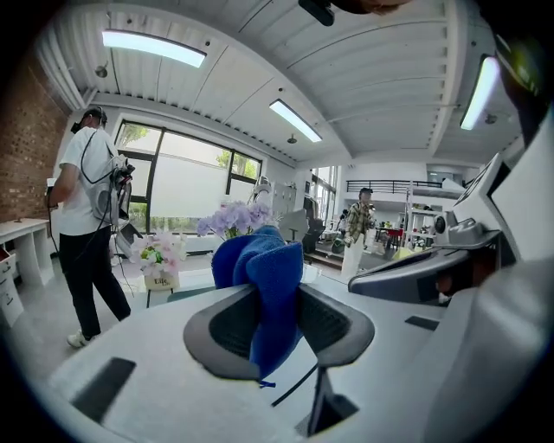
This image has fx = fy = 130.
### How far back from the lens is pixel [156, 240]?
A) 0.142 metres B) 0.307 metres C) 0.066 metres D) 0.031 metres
B

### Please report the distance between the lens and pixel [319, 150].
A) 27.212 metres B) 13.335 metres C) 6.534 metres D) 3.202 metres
D

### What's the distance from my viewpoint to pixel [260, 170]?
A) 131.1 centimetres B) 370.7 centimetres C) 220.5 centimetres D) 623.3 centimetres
B

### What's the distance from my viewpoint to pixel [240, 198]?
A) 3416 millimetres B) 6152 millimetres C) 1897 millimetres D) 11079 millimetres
A

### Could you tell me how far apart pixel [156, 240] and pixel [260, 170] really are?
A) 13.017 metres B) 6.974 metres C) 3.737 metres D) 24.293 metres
C

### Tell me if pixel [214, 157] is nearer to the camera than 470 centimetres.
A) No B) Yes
B

